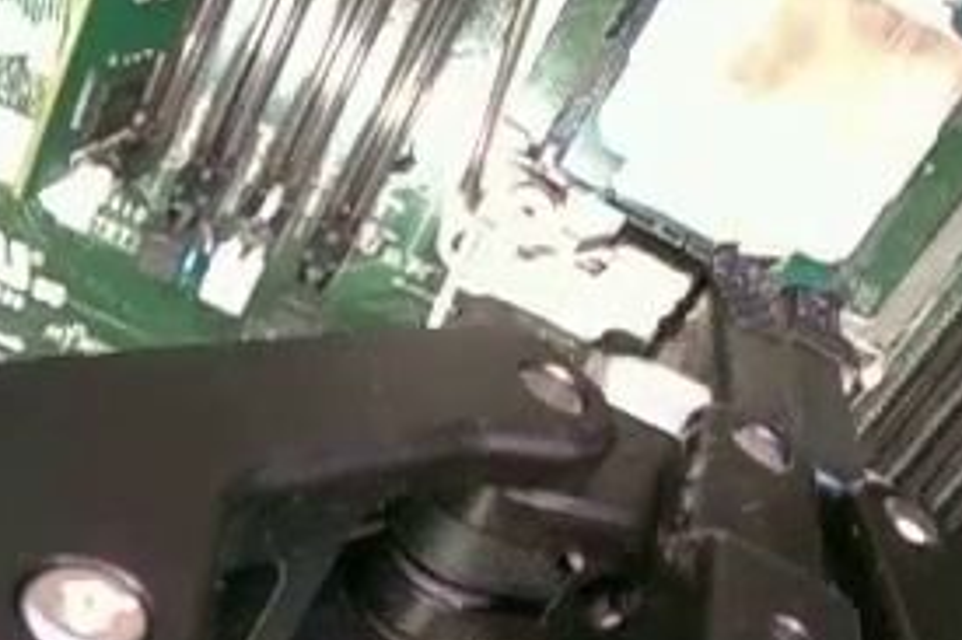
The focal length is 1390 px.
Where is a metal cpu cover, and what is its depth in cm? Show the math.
Pixel: (802, 64)
Endpoints: (655, 7), (913, 167)
Size in pixels = √((913 - 655)² + (167 - 7)²) = 304 px
Real size ≈ 4.3 cm
Distance = focal length · real size / size in pixels = 1390 · 4.3 / 304 = 19.7 cm
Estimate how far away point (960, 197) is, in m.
0.208
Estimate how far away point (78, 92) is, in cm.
17.4
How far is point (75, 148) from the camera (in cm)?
18.2
